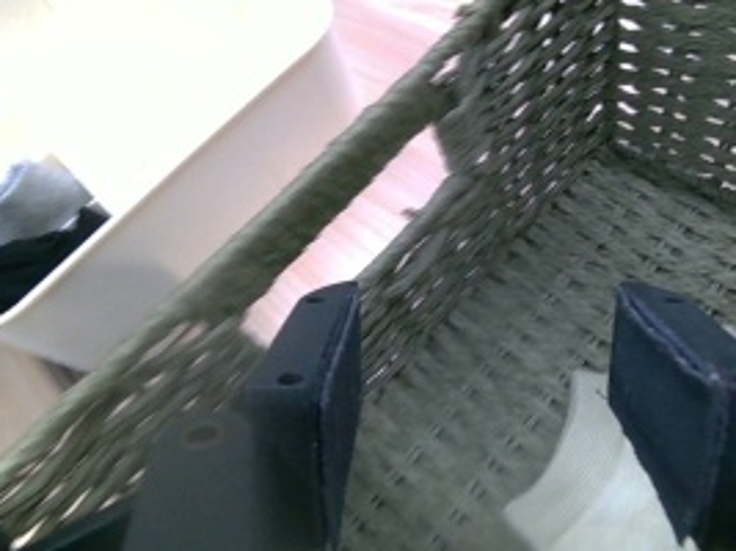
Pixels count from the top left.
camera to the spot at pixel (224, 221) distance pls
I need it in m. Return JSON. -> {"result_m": 0.270}
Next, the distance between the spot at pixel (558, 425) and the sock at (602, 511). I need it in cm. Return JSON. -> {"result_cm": 3.3}
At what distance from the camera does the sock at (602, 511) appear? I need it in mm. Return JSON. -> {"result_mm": 186}
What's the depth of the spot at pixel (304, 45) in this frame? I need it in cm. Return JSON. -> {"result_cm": 25.2}
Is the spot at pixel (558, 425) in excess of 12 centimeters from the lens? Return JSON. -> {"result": true}
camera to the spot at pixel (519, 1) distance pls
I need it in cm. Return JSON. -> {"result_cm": 17.1}
